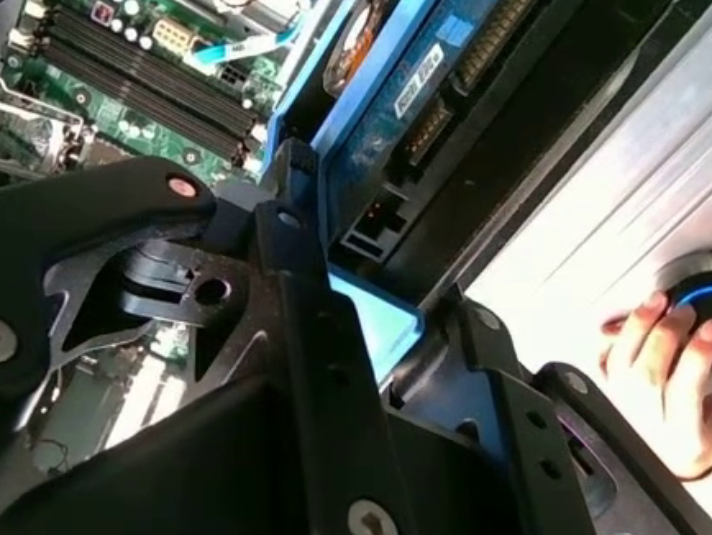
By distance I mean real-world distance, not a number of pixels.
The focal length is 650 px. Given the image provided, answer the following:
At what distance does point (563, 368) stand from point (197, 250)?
71 millimetres

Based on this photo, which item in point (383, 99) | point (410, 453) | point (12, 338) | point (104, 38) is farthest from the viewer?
point (104, 38)

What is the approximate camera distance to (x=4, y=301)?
69 millimetres

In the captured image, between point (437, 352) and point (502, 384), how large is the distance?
25mm

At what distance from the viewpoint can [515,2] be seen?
108 mm

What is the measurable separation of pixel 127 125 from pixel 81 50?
49mm

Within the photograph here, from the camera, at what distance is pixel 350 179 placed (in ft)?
0.441

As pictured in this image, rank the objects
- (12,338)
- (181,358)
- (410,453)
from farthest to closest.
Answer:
(181,358), (410,453), (12,338)

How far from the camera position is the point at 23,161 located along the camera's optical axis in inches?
15.56

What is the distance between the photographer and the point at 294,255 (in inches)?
4.16

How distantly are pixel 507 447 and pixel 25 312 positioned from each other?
0.206 feet

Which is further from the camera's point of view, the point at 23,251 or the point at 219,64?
the point at 219,64

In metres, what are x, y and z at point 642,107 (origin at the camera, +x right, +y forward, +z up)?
(0.170, 0.396, 0.095)

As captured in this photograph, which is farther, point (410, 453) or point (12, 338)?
point (410, 453)

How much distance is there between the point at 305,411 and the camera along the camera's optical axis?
0.242 feet

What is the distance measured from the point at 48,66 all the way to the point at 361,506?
381 millimetres

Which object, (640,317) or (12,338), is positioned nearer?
(12,338)

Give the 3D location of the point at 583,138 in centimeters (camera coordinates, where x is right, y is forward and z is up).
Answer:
(4.1, 11.9, 2.3)

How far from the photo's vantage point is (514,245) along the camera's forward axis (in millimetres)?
448

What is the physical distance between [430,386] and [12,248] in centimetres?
7.5

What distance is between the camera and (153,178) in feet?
0.341

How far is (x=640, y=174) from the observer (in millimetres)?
419

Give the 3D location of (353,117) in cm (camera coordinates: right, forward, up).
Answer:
(-0.1, 13.8, 3.2)
